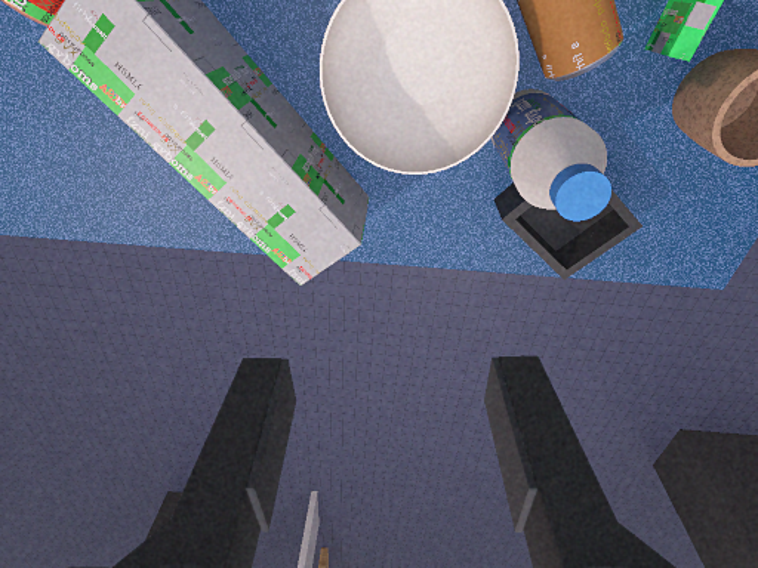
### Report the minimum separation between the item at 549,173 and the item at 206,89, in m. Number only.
0.119

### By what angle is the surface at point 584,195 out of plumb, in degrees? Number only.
90

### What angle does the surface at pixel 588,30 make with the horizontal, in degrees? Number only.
3

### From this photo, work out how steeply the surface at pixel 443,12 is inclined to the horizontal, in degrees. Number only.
35

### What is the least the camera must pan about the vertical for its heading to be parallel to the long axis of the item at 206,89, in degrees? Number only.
43

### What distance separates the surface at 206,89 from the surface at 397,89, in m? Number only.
0.149

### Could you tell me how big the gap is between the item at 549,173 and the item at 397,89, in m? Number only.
0.009

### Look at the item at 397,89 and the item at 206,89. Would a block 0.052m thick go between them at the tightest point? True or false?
False.

